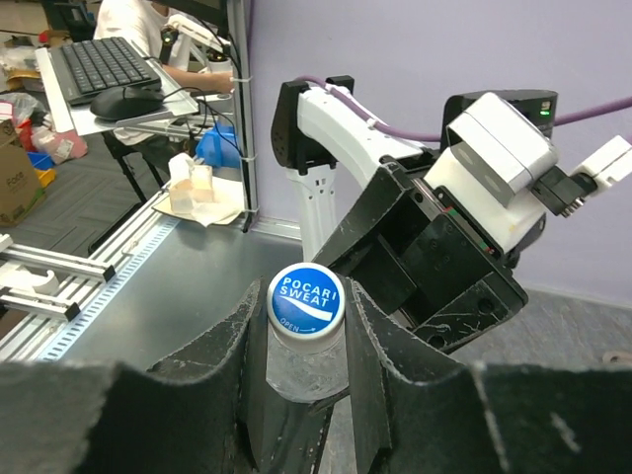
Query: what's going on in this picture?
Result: a dark gripper holds a clear bottle by its top over a grey surface, with a black-and-white robot arm behind it and a person near a keyboard and mouse in the background.
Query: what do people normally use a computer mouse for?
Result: moving a pointer and clicking on a screen
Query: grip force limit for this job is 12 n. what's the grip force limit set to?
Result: it's set to 12 n.
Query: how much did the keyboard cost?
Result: the photo can't tell me what it cost.
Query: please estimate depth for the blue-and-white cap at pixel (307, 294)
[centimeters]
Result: About 13.7 centimetres.
